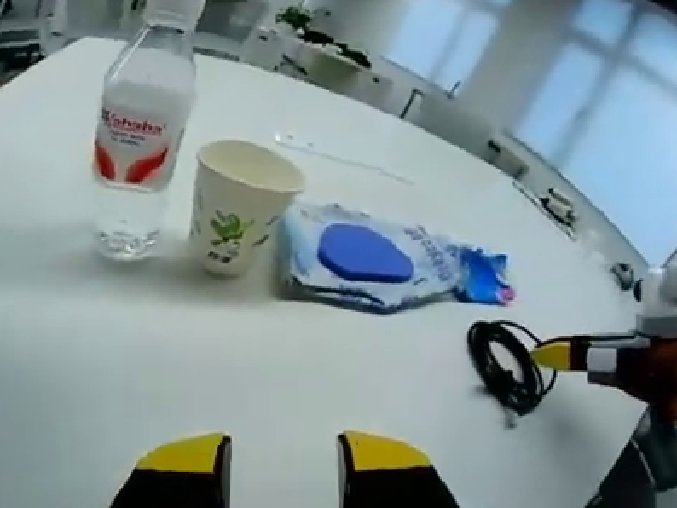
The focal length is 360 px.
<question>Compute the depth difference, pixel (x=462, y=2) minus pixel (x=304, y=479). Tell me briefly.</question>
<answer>Behind pixel (x=304, y=479), at a greater camera distance, sits pixel (x=462, y=2), by 2958 mm.</answer>
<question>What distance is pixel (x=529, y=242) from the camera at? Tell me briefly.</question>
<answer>Pixel (x=529, y=242) appears at a camera distance of 789 mm.</answer>
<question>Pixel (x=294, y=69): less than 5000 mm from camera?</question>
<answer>Yes</answer>
